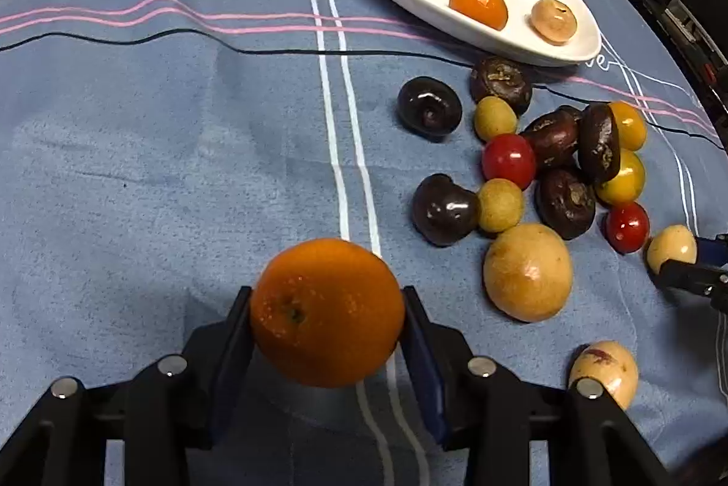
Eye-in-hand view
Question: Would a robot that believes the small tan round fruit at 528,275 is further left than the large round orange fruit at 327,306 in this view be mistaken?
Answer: Yes.

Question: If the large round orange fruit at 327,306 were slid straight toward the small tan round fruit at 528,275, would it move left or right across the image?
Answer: Right.

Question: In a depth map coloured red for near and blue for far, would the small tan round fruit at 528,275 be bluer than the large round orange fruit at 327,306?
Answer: Yes.

